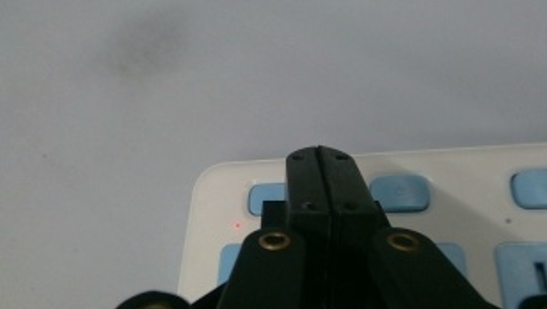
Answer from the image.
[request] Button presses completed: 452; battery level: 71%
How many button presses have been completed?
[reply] 452 button presses have been completed.
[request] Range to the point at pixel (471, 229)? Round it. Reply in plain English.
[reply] From where the picture was taken, the point at pixel (471, 229) is about 11cm away.
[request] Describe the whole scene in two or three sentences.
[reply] A black gripper reaches in from the bottom of the view, over a pale device with rounded corners and blue buttons. The device lies on a plain light grey surface that has a faint dark smudge near the top left.
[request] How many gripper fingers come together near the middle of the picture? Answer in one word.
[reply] Two
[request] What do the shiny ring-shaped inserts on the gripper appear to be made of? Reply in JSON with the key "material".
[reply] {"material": "metal"}
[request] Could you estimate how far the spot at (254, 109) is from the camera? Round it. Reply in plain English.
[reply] The image puts the spot at (254, 109) at a depth of 19cm.
